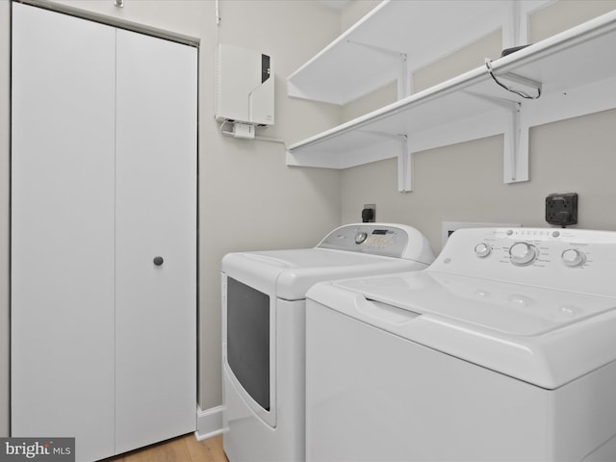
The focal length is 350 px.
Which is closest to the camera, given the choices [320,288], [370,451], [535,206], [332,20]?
[370,451]

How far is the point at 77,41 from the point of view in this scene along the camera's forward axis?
4.91ft

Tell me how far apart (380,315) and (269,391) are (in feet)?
1.97

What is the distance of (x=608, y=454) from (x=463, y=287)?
402 millimetres

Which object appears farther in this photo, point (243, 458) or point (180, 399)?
point (180, 399)

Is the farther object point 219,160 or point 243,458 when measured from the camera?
point 219,160

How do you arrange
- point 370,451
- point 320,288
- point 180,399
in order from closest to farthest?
point 370,451
point 320,288
point 180,399

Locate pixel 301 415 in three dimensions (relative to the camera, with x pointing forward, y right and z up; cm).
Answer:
(104, -2, -54)

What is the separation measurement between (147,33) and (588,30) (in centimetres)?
171

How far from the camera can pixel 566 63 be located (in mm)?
908

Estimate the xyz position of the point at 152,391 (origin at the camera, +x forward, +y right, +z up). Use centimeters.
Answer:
(167, -73, -76)

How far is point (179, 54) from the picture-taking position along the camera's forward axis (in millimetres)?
1708

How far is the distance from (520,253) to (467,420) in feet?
1.86

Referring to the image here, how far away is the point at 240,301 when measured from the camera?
138cm

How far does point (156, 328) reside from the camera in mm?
1683

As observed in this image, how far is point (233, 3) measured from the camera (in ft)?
5.99

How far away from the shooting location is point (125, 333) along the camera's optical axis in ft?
5.30

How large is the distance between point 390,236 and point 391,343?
853 millimetres

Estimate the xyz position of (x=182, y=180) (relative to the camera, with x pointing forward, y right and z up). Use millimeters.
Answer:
(1730, -614, 247)

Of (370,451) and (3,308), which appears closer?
(370,451)

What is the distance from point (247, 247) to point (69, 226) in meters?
0.80

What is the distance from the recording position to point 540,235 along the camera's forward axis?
95 centimetres

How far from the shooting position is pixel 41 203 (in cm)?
145
